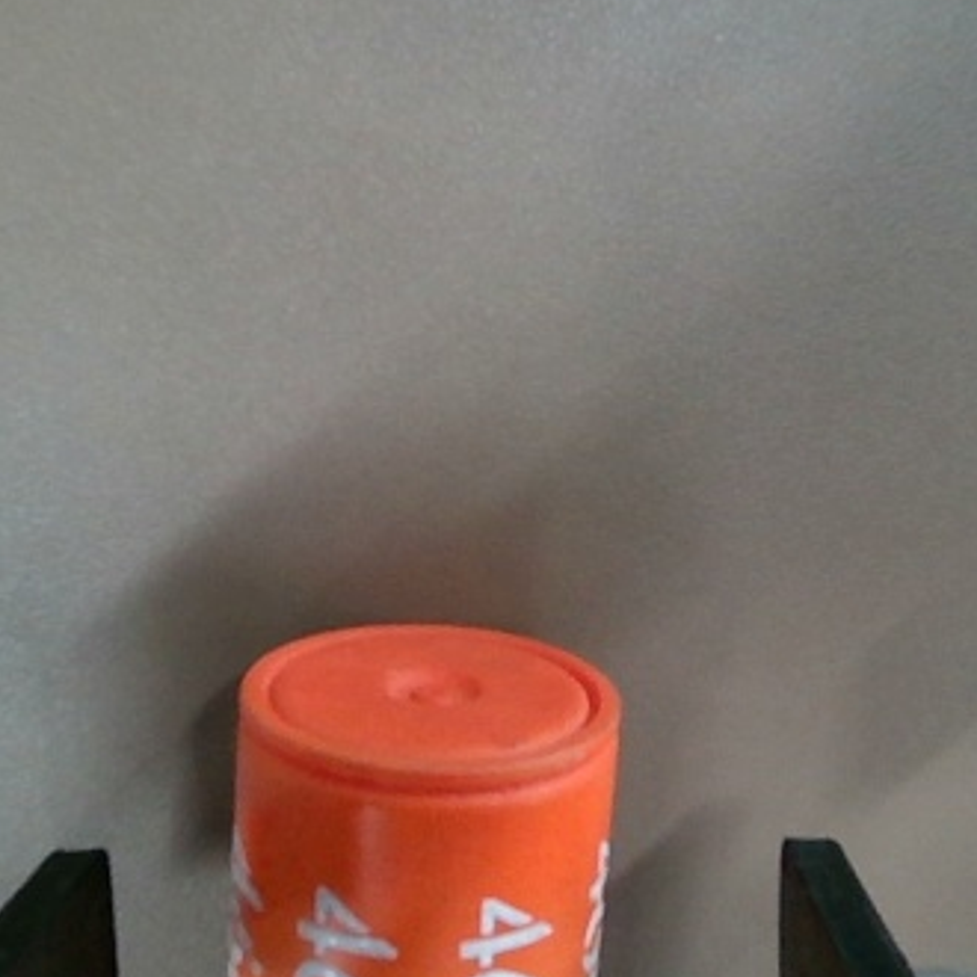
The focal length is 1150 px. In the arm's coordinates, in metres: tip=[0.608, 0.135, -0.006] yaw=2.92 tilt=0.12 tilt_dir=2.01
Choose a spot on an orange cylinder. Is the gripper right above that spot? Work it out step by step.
Orange cylinder: at (421, 886)
Where the gripper would land: (452, 873)
Gap right in the picture ≈ -0.004 m
Gap up in the picture ≈ 0.021 m
Picture right, in the arm's axes = (cos(yaw), sin(yaw)) = (cos(2.92), sin(2.92)) = (-0.976, 0.220)
Picture up, in the arm's axes = (-sin(yaw), cos(yaw)) = (-0.220, -0.976)
Move = gap right × picture right + gap up × picture up = -0.004 × (-0.976, 0.220) + 0.021 × (-0.220, -0.976) = (-0.001, -0.021) m
New position = tip + move = (0.608, 0.135) + (-0.001, -0.021) = (0.607, 0.114) m
Length of the move = √((-0.001)² + (-0.021)²) = 0.021 m
Lined up (within 0.02 m)? 0.021 ≥ 0.02, so no
